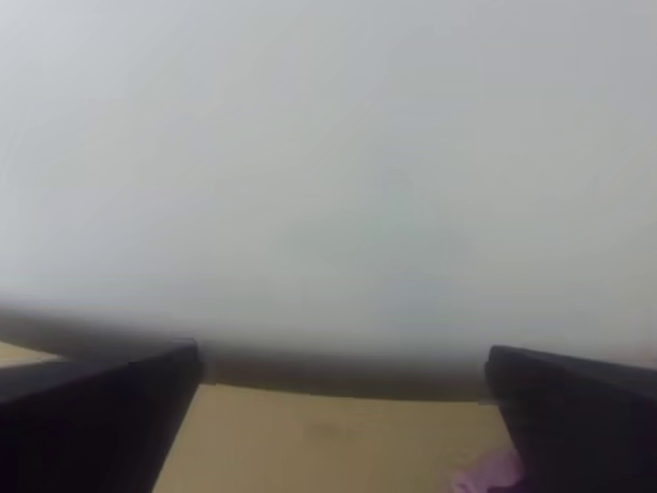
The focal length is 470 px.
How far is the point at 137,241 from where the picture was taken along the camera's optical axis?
499mm

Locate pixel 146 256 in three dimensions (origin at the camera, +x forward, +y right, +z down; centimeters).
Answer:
(51.1, -20.8, 1.1)

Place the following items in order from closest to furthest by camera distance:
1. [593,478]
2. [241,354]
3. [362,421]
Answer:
[593,478] < [362,421] < [241,354]

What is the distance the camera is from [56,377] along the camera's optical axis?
0.062 m

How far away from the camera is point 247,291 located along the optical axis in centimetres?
53.0

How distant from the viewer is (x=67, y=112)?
1.353ft

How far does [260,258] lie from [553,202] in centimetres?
31.4

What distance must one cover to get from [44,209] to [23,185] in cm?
4.0

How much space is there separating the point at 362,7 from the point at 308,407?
0.370 meters

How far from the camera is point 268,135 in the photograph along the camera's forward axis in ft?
1.370

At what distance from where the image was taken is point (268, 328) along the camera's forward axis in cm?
56.3

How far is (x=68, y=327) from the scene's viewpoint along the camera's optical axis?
0.600 meters

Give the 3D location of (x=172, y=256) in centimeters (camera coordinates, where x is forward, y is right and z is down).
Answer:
(50.8, -17.5, 1.1)

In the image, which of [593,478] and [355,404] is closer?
[593,478]

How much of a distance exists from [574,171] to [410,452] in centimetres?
31.6

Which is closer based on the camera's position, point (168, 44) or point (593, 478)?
point (593, 478)

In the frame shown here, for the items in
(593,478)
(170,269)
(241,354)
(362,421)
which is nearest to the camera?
(593,478)

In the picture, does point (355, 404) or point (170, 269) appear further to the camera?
point (170, 269)

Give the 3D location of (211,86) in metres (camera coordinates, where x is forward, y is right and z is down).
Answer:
(0.392, -0.105, -0.141)

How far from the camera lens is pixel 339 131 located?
1.347 feet

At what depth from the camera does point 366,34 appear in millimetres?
357

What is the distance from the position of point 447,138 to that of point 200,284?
317 millimetres
